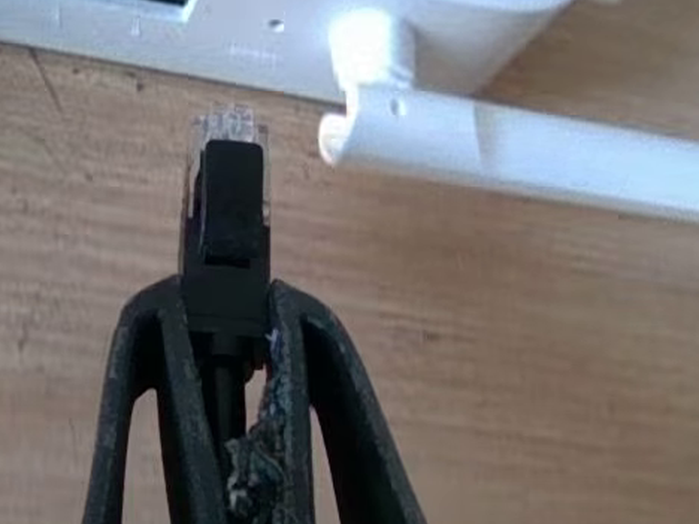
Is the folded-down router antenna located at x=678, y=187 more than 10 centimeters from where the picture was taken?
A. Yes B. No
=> A
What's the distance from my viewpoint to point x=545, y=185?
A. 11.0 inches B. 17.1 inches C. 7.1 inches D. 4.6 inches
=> C
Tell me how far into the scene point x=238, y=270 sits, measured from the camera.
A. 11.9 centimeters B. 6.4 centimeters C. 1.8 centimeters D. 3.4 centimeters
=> A
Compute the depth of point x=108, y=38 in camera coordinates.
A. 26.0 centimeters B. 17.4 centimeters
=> B
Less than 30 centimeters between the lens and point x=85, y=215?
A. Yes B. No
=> A
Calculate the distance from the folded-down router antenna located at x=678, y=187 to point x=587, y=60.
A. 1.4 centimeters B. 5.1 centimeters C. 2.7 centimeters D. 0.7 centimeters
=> B
